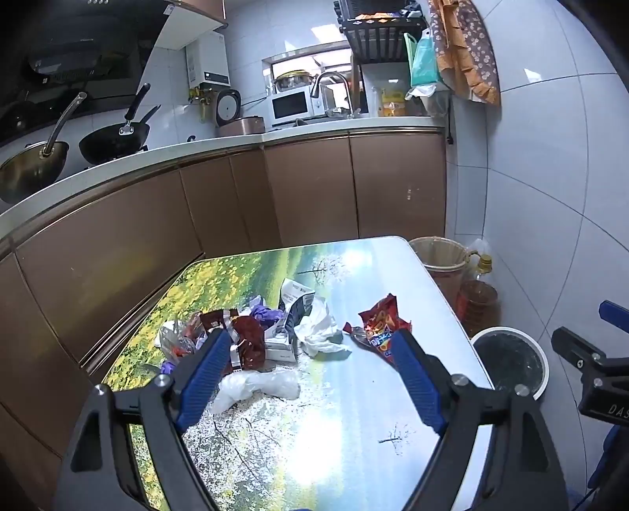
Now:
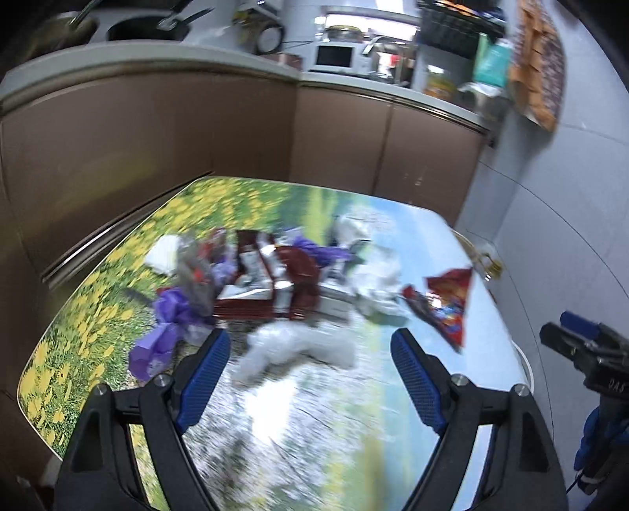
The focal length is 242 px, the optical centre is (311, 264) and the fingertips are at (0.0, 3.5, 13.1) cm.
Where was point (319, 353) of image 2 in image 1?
[269, 390]
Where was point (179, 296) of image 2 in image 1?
[171, 364]
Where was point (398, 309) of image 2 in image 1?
[335, 346]
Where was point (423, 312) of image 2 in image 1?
[363, 343]
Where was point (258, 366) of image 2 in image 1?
[225, 403]
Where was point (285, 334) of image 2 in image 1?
[240, 379]
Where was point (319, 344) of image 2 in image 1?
[267, 384]
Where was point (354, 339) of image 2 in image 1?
[298, 376]
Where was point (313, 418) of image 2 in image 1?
[265, 436]
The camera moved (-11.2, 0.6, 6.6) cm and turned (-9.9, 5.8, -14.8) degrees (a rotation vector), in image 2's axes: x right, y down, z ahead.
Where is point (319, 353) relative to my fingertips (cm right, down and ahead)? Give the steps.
In image 1: (269, 390)
Lens distortion: too large to triangulate
Estimated depth ≈ 20.1 cm
Right of the camera ≈ 0.7 cm
Down from the camera ≈ 7.7 cm
From the fingertips = (right, down, depth) − fingertips = (0.7, 7.7, 20.1) − (0.0, 3.5, 13.1) = (0.7, 4.2, 7.0) cm
Between the fingers? no
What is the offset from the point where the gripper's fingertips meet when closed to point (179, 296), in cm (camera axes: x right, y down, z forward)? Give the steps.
In image 1: (171, 364)
Lens distortion: too large to triangulate
Estimated depth ≈ 18.2 cm
Right of the camera ≈ -11.2 cm
Down from the camera ≈ 2.7 cm
From the fingertips = (right, down, depth) − fingertips = (-11.2, 2.7, 18.2) − (0.0, 3.5, 13.1) = (-11.2, -0.8, 5.1) cm
Between the fingers? no
